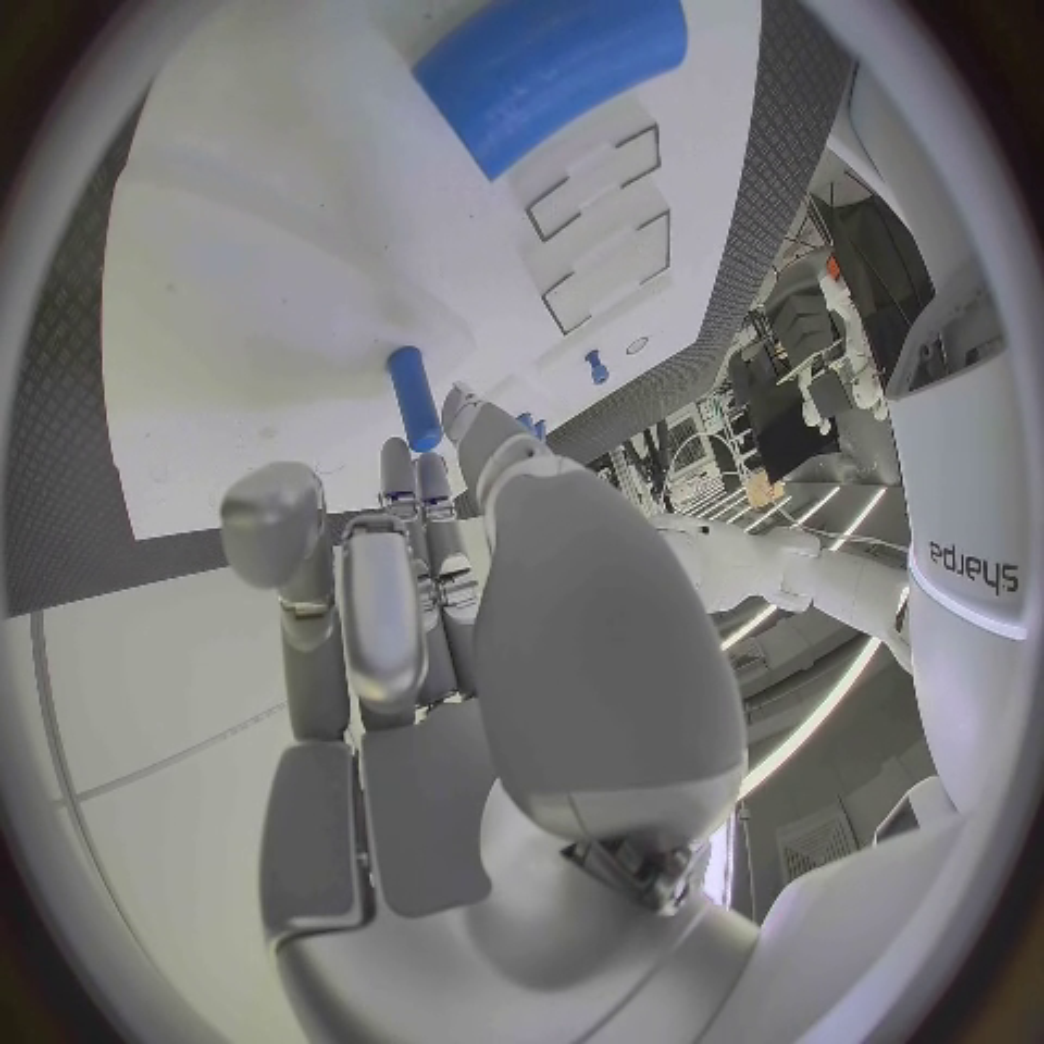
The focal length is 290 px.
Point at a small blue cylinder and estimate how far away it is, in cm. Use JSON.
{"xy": [418, 412], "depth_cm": 11.9}
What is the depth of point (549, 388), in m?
0.243
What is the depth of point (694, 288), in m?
0.181
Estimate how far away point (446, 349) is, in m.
0.138
